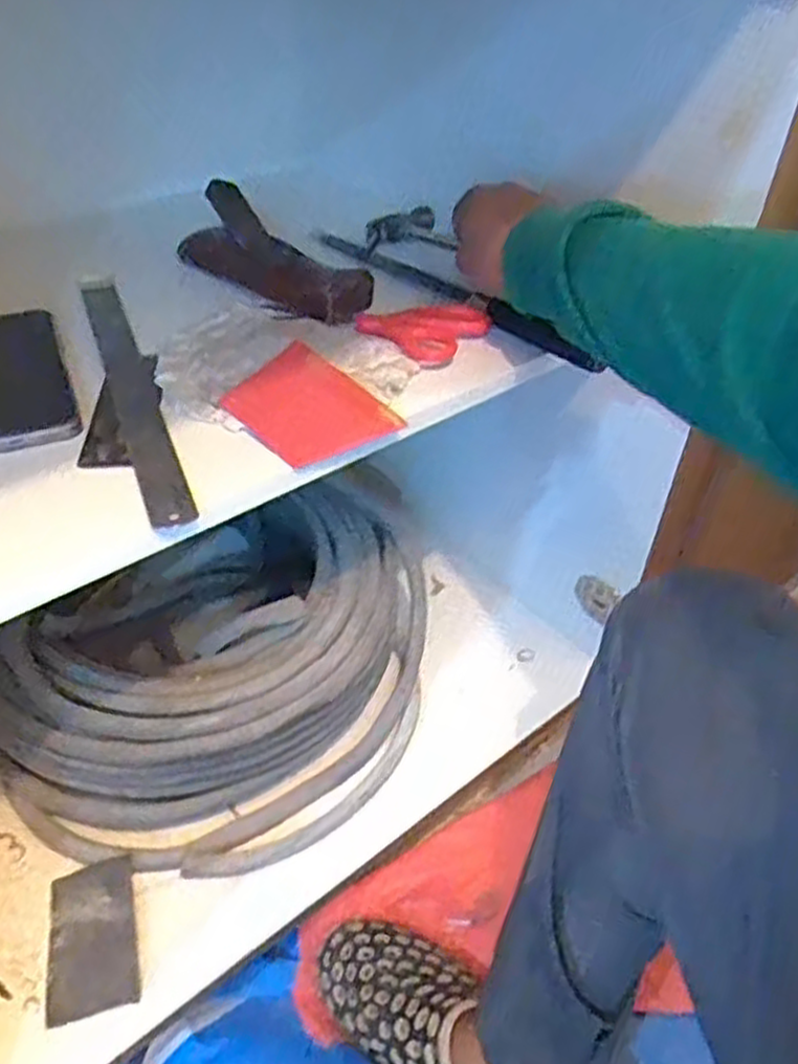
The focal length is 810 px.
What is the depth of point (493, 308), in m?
0.667
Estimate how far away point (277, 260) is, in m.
0.626
